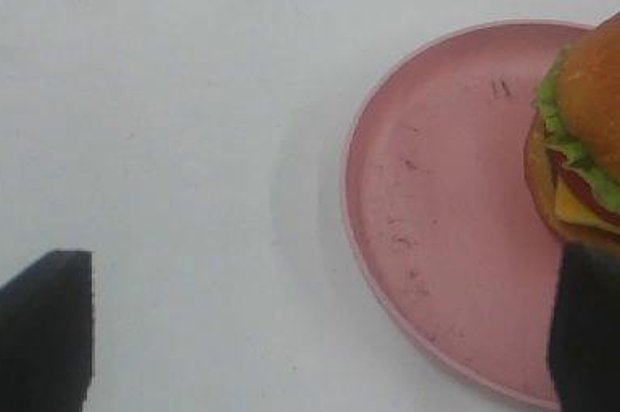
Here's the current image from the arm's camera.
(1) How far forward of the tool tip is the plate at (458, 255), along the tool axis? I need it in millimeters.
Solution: 227 millimeters.
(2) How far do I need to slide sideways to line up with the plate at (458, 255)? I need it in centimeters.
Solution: 6.8 centimeters right.
